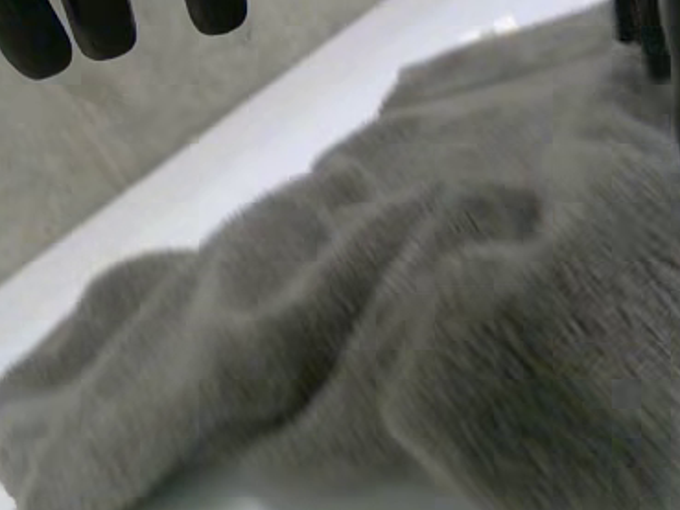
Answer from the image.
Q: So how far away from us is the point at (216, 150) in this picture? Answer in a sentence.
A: Looking through the camera, the point at (216, 150) is about 703 mm away.
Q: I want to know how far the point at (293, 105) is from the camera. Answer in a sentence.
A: The point at (293, 105) sits 697 mm from the camera.
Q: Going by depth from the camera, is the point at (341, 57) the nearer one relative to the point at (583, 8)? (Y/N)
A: N
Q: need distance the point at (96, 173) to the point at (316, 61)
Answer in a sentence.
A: In the real scene, the point at (96, 173) and the point at (316, 61) are separated by 269 mm, point to point.
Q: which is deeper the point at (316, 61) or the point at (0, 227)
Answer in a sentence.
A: When the point at (316, 61) and the point at (0, 227) are compared by camera distance, the farther is the point at (316, 61).
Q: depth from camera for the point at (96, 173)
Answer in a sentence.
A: The point at (96, 173) lies at roughly 730 mm from the camera.
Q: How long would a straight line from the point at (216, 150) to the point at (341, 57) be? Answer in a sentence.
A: The distance from the point at (216, 150) to the point at (341, 57) is 169 mm.
